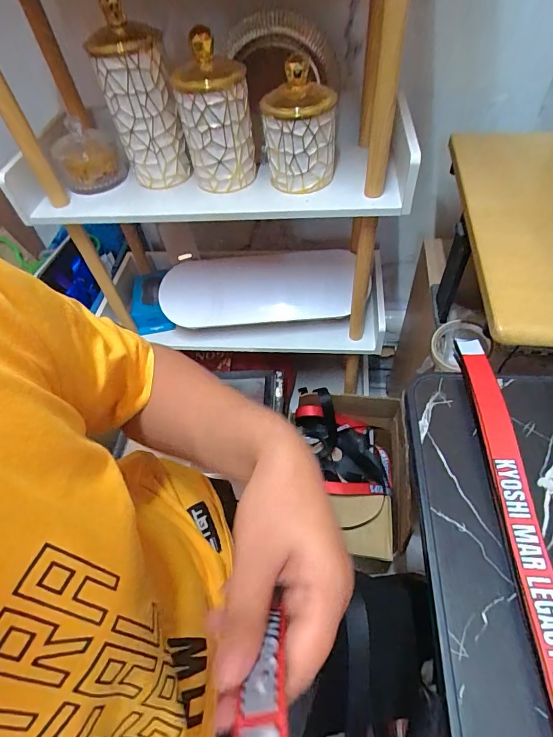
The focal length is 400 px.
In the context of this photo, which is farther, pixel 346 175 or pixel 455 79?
pixel 455 79

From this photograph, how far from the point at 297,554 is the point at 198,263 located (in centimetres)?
78.5

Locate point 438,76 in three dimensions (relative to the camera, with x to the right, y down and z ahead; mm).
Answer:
(277, -500, 682)

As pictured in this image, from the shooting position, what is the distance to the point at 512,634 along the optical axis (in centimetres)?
28.3

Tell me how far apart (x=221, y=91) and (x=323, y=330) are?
1.485 ft

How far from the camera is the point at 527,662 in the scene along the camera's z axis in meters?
0.273

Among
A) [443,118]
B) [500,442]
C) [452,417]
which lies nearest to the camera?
[500,442]

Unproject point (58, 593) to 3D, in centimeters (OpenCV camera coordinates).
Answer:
(-10.1, 10.4, 18.4)

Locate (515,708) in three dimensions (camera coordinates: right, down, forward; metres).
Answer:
(0.156, 0.222, 0.260)

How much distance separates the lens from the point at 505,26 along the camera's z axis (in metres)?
0.626

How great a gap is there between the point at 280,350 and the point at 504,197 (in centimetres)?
45.9

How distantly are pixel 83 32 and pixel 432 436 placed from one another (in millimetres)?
1015

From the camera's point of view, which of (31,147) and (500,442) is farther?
(31,147)

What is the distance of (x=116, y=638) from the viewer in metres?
0.199

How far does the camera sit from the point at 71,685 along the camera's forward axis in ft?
0.605

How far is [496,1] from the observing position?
0.576m

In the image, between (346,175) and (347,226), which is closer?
(346,175)

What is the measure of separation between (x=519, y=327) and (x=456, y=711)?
13.24 inches

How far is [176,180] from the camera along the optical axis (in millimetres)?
681

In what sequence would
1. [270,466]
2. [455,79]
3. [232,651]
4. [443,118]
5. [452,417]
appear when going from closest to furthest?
[232,651] → [270,466] → [452,417] → [455,79] → [443,118]

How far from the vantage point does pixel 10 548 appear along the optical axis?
0.565ft

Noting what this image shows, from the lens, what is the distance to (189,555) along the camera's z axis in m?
0.355

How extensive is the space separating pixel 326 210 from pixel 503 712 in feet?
1.832
